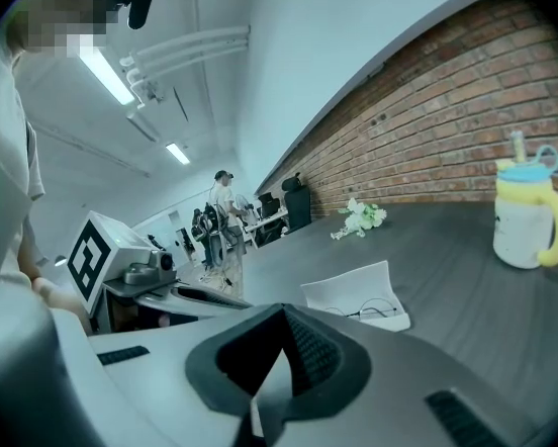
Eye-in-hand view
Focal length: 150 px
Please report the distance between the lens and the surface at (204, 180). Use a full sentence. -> The camera is separated from the surface at (204, 180) by 167.9 in.
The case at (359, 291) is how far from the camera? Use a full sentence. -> From the viewpoint of this photo, the case at (359, 291) is 9.1 in away.
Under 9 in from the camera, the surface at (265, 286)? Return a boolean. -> false
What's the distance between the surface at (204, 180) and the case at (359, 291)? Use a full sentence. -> The distance of the surface at (204, 180) from the case at (359, 291) is about 192.1 in.
